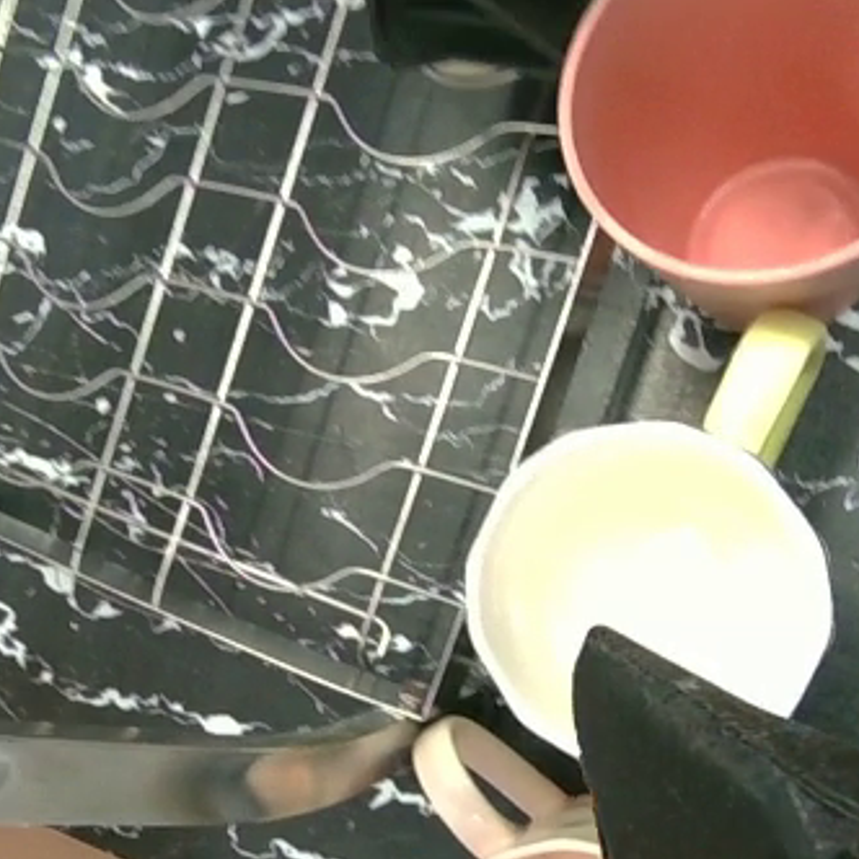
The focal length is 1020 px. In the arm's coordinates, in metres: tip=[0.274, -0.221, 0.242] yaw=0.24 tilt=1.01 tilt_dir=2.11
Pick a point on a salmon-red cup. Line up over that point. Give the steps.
Salmon-red cup: pixel (782, 78)
Going straight down, the gripper lands at: (487, 630)
Offset right in the image ≈ 0.072 m
Offset up in the image ≈ 0.150 m
Image right, in the arm's axes = (cos(yaw), sin(yaw)) = (cos(0.24), sin(0.24)) = (0.971, 0.238)
Image up, in the arm's axes = (-sin(yaw), cos(yaw)) = (-0.238, 0.971)
Move = offset right × image right + offset up × image up = 0.072 × (0.971, 0.238) + 0.150 × (-0.238, 0.971) = (0.034, 0.163) m
Target = tip + move = (0.274, -0.221) + (0.034, 0.163) = (0.308, -0.058) m
Distance to move = √(0.034² + 0.163²) = 0.167 m
Already lined up (within 0.02 m)? 0.167 ≥ 0.02, so no
